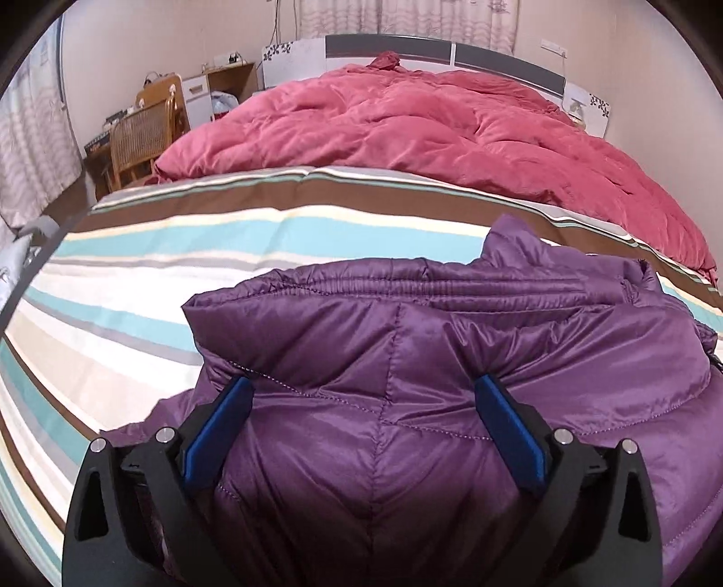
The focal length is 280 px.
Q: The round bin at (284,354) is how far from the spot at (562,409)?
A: Not in the image
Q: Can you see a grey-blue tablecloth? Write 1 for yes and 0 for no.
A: 0
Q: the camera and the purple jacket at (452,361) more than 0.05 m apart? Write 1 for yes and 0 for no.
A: 1
